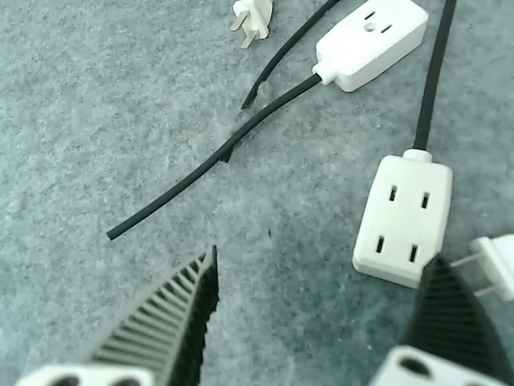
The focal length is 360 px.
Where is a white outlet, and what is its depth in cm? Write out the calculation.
Location: (401, 221)
Opposite edges: (388, 280), (424, 151)
Size in the image = √((424 − 388)² + (280 − 151)²) = 134 px
True size ≈ 5.7 cm
Distance = focal length × true size / size in the image = 360 × 5.7 / 134 = 15.3 cm
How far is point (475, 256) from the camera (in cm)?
14.6
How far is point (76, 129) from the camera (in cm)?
23.2
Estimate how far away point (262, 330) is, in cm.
15.7
